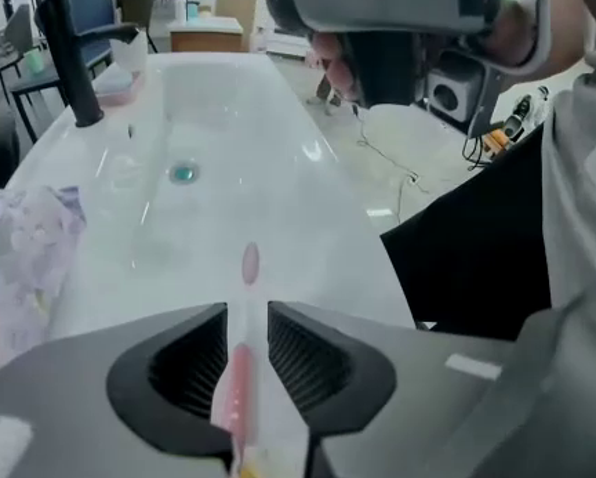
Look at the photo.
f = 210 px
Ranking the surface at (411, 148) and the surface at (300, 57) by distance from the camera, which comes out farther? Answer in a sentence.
The more distant is the surface at (300, 57).
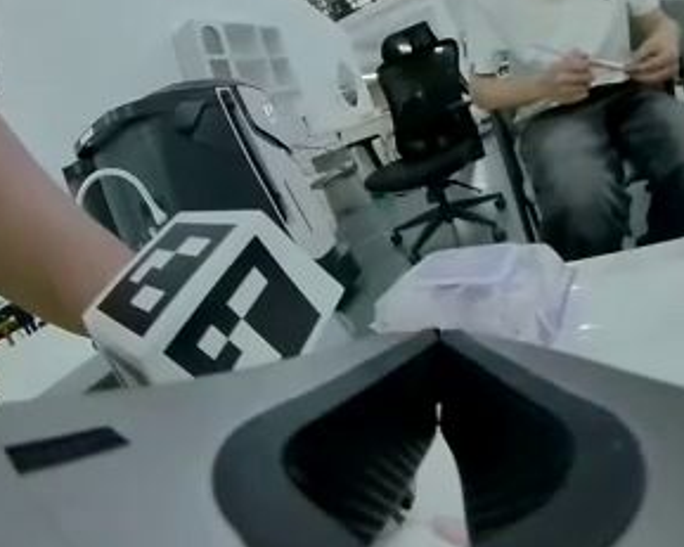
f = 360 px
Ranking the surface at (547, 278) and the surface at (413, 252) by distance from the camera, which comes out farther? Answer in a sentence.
The more distant is the surface at (413, 252).
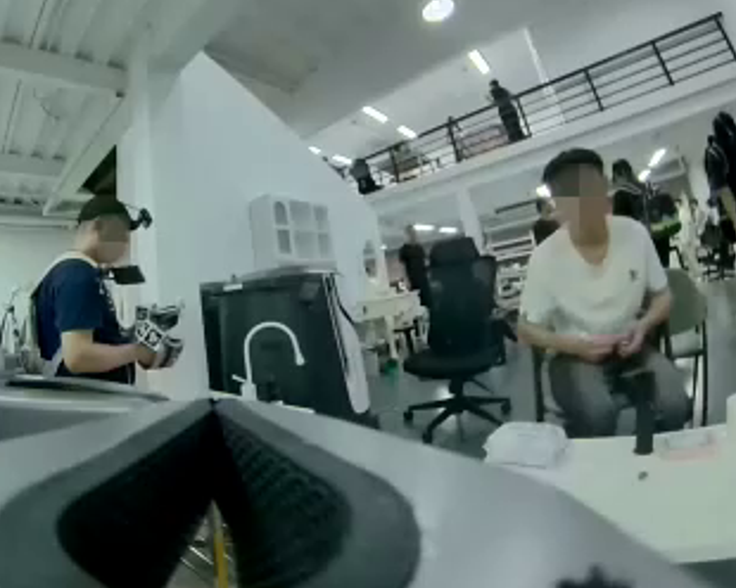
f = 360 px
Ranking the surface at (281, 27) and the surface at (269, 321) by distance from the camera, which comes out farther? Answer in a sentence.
The more distant is the surface at (281, 27).
